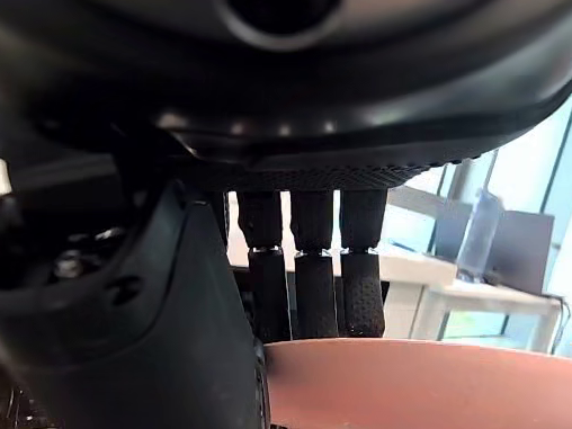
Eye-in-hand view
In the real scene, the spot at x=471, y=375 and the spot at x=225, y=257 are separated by 0.071 metres, point to point.
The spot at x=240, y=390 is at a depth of 0.072 metres.
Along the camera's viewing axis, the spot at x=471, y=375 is 0.087 metres out.
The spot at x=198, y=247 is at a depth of 0.063 metres.
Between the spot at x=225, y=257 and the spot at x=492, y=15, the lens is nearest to the spot at x=492, y=15.
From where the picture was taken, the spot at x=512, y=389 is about 0.086 metres away.
